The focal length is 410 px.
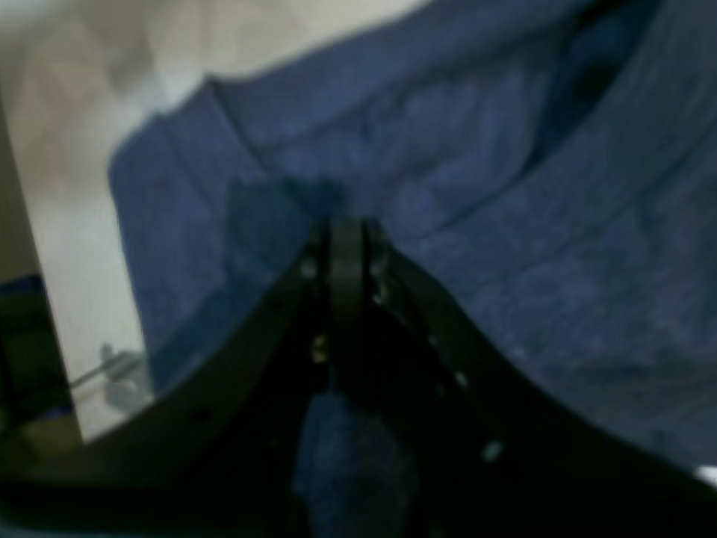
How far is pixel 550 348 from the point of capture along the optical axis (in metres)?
0.13

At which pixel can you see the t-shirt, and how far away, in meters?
[573,224], 0.127 meters

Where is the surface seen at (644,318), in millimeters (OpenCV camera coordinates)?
(89, 16, 123)

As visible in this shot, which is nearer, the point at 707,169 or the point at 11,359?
the point at 707,169

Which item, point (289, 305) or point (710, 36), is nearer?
point (289, 305)

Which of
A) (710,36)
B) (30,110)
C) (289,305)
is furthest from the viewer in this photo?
(30,110)

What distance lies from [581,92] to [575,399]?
0.323 ft

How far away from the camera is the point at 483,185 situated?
13.3 centimetres

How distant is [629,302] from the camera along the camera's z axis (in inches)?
4.89

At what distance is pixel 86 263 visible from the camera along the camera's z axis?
6.32 inches

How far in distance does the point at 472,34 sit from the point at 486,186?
4.8 centimetres

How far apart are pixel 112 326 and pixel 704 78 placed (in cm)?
21.8

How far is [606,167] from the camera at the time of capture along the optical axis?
4.89 inches

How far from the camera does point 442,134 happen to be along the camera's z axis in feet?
0.44

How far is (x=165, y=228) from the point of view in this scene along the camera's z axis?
15.4 centimetres

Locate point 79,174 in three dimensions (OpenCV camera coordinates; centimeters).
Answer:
(-10.4, -3.5, 15.7)

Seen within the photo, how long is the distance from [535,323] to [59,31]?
0.20 m

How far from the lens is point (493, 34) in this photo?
127 millimetres
